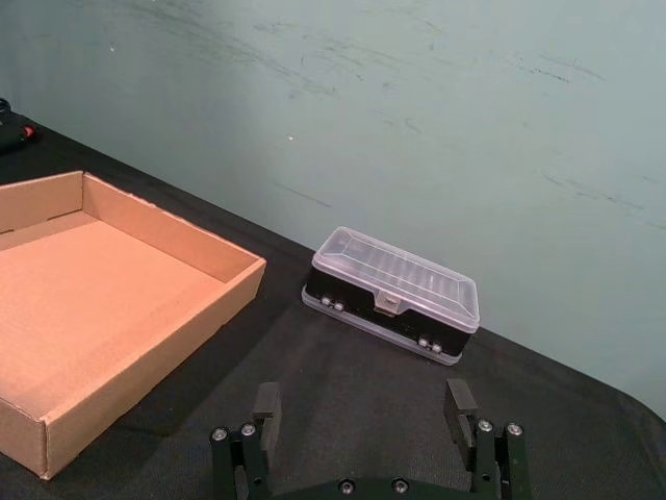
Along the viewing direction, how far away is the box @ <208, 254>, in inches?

It's about 14 inches away.

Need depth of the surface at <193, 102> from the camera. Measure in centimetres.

The depth is 77 centimetres.

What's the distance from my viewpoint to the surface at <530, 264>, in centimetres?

Maybe 66 centimetres.

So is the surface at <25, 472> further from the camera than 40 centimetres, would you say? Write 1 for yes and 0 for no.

0

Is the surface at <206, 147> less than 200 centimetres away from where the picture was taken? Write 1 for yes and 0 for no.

1

